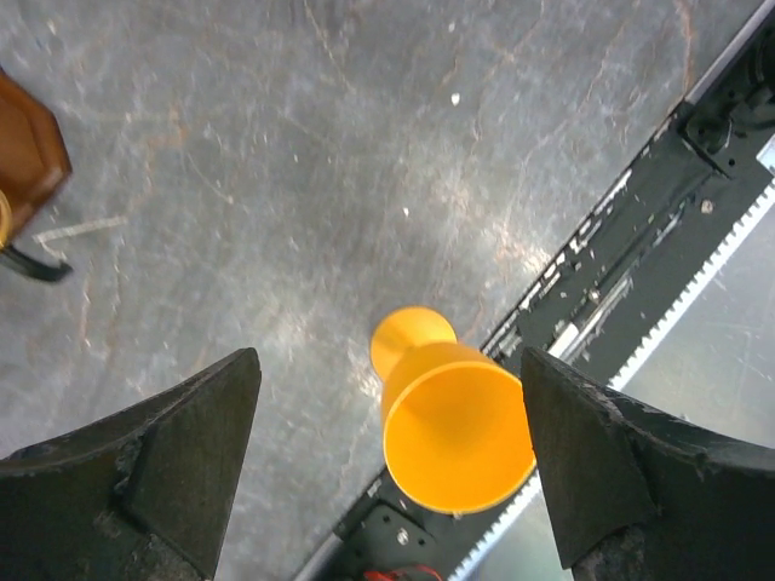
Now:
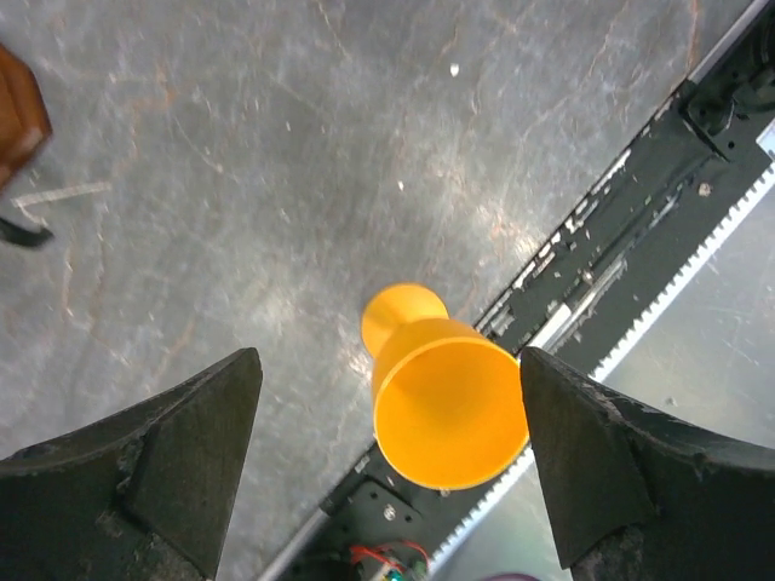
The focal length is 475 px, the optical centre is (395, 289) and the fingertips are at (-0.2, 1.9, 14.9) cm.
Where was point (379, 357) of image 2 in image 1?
[389, 380]
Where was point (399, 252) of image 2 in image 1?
[405, 276]
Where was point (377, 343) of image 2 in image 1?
[386, 366]
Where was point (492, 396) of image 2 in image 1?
[500, 419]
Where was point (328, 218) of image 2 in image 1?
[336, 245]
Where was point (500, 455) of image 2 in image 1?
[511, 476]
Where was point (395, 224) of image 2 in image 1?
[401, 249]
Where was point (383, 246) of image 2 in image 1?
[390, 271]
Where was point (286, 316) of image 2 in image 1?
[296, 342]
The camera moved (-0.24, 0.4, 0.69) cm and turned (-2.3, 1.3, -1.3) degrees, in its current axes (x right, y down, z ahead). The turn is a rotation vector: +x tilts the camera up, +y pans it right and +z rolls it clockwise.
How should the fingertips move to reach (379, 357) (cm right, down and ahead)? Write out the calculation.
In image 1: (389, 380)
Lens distortion: small
With the camera's turn undone = (389, 380) rotated by (2.3, -1.3, 1.3) degrees = (376, 360)
Disparity in x = 376 - 379 = -3 px, too small to triangulate
Estimated depth: about 26.7 cm
Right of the camera = (x - centre x) * depth / focal length = (379 - 395) * 26.7 / 475 = -0.9 cm
Down from the camera = (y - centre y) * depth / focal length = (357 - 289) * 26.7 / 475 = 3.8 cm
Offset = (right, down, depth) - fingertips = (-0.9, 3.8, 26.7) - (-0.2, 1.9, 14.9) = (-0.7, 1.9, 11.8) cm
If I closed now, would that point be between the fingertips? no
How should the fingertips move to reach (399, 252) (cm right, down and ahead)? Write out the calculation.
In image 1: (405, 276)
Lens distortion: small
With the camera's turn undone = (405, 276) rotated by (2.3, -1.3, 1.3) degrees = (395, 257)
Disparity in y = 257 - 252 = 5 px, too small to triangulate
Estimated depth: about 38.8 cm
Right of the camera = (x - centre x) * depth / focal length = (399 - 395) * 38.8 / 475 = 0.3 cm
Down from the camera = (y - centre y) * depth / focal length = (252 - 289) * 38.8 / 475 = -3.0 cm
Offset = (right, down, depth) - fingertips = (0.3, -3.0, 38.8) - (-0.2, 1.9, 14.9) = (0.5, -4.9, 23.9) cm
If I closed now, would that point be between the fingertips? no
